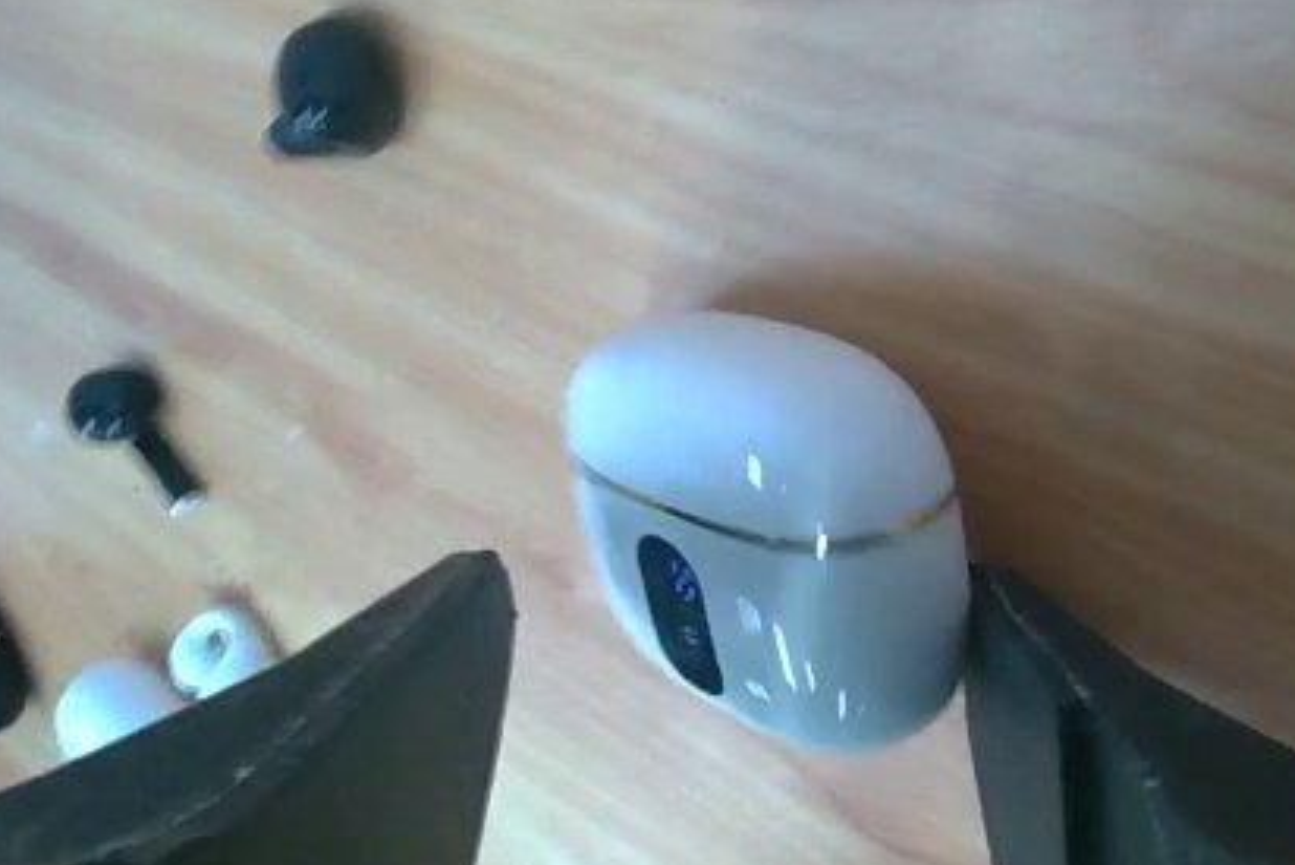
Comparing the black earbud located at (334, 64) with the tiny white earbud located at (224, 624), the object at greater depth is the tiny white earbud.
